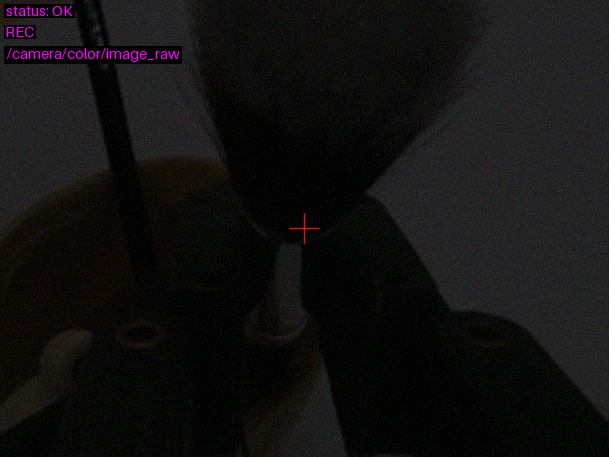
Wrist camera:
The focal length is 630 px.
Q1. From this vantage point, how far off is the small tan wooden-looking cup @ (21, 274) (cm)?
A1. 12.6

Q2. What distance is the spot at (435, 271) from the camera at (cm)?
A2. 23.0

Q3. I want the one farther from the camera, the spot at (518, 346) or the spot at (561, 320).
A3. spot at (561, 320)

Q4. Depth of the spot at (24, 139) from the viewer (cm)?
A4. 22.8

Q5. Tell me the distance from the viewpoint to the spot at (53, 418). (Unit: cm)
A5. 6.7

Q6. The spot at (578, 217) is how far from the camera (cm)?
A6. 25.6

